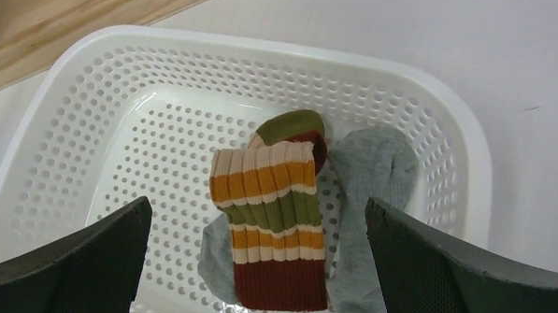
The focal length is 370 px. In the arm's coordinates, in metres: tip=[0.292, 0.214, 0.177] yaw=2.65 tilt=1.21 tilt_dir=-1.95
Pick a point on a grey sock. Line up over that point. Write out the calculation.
Grey sock: at (216, 263)
Where the gripper would land: (309, 236)
Error right in the image ≈ -0.081 m
Error up in the image ≈ -0.016 m
Image right, in the arm's axes = (cos(yaw), sin(yaw)) = (cos(2.65), sin(2.65)) = (-0.882, 0.472)
Image up, in the arm's axes = (-sin(yaw), cos(yaw)) = (-0.472, -0.882)
Move = error right × image right + error up × image up = -0.081 × (-0.882, 0.472) + (-0.016) × (-0.472, -0.882) = (0.079, -0.024) m
Target = tip + move = (0.292, 0.214) + (0.079, -0.024) = (0.371, 0.190) m
Length of the move = √(0.079² + (-0.024)²) = 0.083 m
Lined up before the move (within 0.02 m)? 0.083 ≥ 0.02, so no
